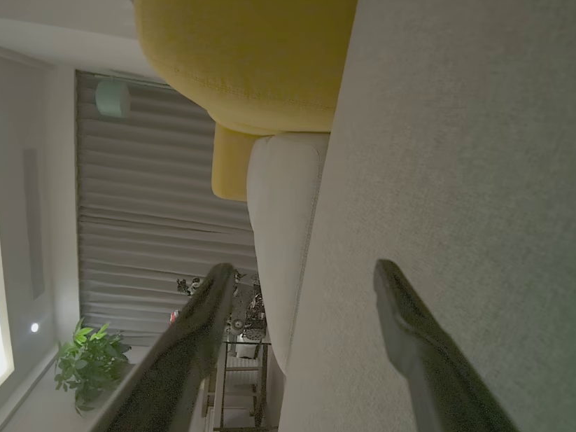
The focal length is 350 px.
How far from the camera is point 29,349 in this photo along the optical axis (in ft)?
11.811

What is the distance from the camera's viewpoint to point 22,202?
331.4cm

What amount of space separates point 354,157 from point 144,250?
3994 millimetres

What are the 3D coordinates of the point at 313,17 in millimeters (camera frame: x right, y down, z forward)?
(40, -299, 542)

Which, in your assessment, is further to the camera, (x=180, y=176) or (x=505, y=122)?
(x=180, y=176)

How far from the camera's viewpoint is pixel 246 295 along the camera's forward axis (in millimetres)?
3494

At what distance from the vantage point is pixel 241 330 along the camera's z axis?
3.541 meters

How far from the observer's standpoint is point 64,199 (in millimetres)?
3670

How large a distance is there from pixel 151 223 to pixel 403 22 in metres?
3.943

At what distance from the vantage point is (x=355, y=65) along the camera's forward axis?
0.362 metres

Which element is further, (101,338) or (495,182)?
(101,338)

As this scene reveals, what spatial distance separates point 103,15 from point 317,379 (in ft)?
6.420

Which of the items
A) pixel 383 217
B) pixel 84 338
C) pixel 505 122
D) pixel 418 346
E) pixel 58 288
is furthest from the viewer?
pixel 58 288

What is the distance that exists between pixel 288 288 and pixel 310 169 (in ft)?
0.853

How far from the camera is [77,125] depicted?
11.756ft

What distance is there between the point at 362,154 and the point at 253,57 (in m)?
0.336

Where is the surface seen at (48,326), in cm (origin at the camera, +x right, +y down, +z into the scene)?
(-278.0, 128.4, 395.6)

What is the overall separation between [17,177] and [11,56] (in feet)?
3.373

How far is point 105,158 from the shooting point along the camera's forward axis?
3687mm

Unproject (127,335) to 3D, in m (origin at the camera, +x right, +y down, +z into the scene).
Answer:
(-1.931, 1.436, 4.106)

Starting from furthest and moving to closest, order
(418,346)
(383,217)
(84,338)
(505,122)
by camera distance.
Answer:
(84,338) > (383,217) > (505,122) > (418,346)

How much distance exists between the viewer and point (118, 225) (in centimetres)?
383.4

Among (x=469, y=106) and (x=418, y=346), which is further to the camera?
(x=469, y=106)
